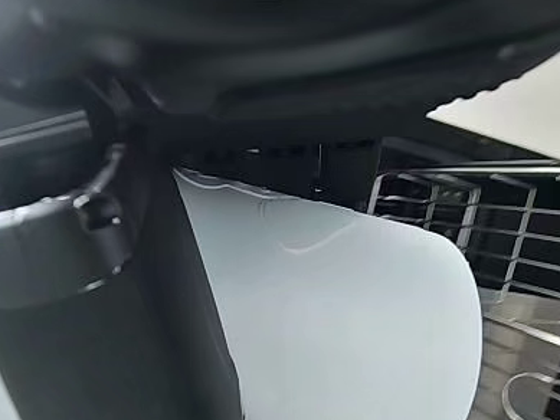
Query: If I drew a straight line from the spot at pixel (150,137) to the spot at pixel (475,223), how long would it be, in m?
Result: 0.381 m
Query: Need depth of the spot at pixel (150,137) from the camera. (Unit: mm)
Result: 63 mm
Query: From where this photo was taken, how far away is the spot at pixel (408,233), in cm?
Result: 11.3 cm
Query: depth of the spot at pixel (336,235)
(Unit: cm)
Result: 10.4 cm
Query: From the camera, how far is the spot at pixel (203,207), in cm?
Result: 9.8 cm
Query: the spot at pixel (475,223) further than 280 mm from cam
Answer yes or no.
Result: yes
